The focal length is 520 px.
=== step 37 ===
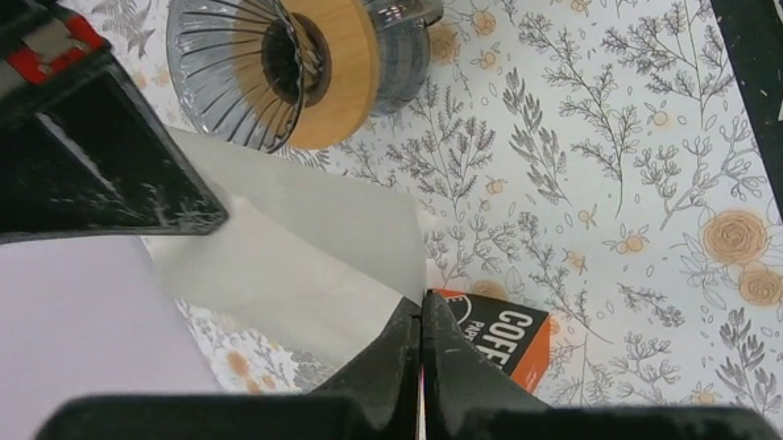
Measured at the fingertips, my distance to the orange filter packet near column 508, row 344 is 259 mm.
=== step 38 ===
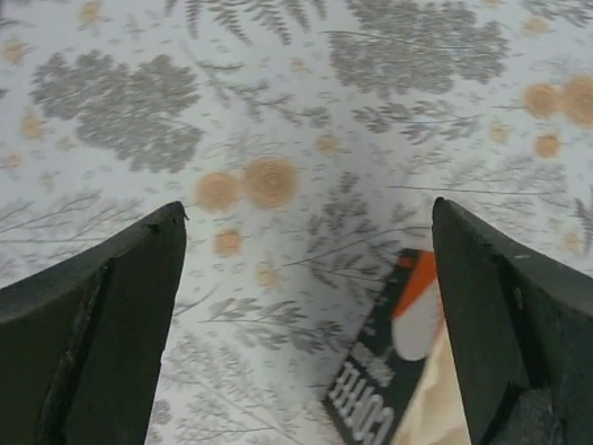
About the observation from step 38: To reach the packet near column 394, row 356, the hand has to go right.
